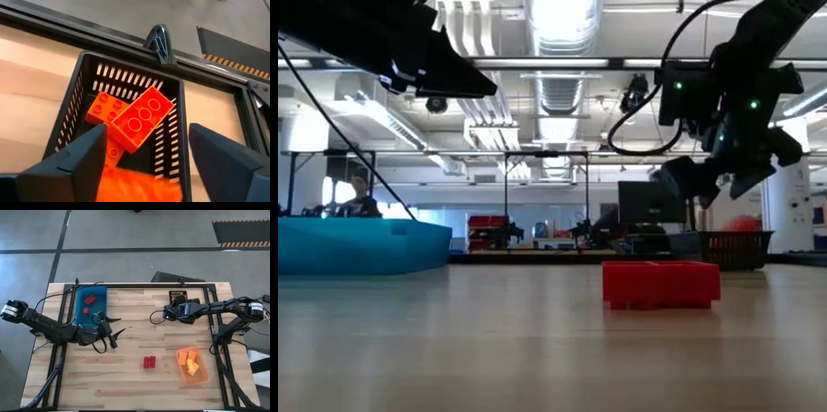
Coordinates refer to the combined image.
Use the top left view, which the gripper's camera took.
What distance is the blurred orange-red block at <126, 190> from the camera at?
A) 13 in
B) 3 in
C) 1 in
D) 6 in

D) 6 in

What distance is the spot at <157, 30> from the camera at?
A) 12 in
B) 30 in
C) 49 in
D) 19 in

A) 12 in

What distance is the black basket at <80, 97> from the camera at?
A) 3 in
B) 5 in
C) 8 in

C) 8 in

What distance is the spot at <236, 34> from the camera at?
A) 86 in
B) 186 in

A) 86 in

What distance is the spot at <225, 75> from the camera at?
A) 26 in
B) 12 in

B) 12 in

